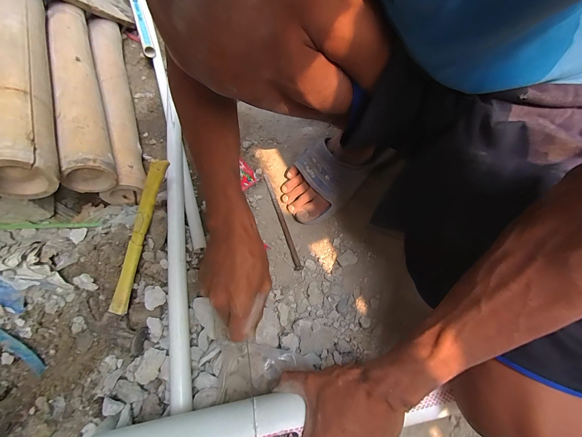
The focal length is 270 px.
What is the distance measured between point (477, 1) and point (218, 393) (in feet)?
1.452

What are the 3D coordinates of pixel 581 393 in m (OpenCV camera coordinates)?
(0.229, 0.137, 0.216)

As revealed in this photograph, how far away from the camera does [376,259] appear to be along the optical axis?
0.461 metres

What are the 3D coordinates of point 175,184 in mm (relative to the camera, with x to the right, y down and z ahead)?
(-196, -58, 466)

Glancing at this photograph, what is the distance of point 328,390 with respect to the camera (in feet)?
0.929

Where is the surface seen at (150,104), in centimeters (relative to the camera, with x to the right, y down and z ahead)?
(-32.0, -25.9, 62.4)

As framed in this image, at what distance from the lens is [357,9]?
183mm

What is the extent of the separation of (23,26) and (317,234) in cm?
56.1

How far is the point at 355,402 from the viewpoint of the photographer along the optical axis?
0.268 m

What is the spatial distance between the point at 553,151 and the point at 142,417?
53.8 centimetres

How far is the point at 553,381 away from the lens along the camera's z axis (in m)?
0.223

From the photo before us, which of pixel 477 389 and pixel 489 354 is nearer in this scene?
pixel 489 354

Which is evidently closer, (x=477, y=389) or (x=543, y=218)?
(x=543, y=218)

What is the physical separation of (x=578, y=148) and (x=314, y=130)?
0.409m

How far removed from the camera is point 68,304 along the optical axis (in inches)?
16.74

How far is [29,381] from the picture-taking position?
0.403 m

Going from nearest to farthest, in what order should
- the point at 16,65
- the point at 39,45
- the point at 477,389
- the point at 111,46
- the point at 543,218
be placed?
1. the point at 543,218
2. the point at 477,389
3. the point at 16,65
4. the point at 39,45
5. the point at 111,46

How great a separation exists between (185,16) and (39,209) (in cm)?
45.3

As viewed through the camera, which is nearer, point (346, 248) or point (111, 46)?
point (346, 248)

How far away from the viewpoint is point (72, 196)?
1.640 ft

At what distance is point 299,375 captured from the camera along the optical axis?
310 mm

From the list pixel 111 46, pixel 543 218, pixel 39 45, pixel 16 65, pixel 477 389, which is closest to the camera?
pixel 543 218

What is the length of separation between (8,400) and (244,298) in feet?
1.356
